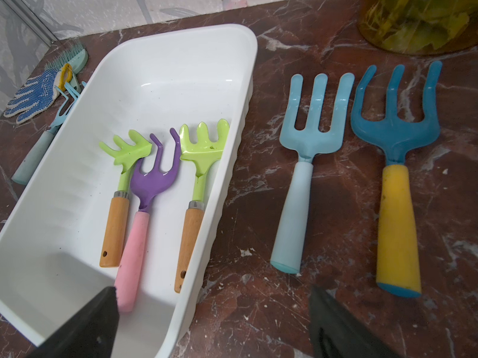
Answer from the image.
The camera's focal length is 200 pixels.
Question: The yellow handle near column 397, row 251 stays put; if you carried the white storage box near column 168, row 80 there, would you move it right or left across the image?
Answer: Right

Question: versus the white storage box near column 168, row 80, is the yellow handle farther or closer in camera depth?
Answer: Closer

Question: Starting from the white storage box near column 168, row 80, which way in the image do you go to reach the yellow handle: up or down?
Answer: Down

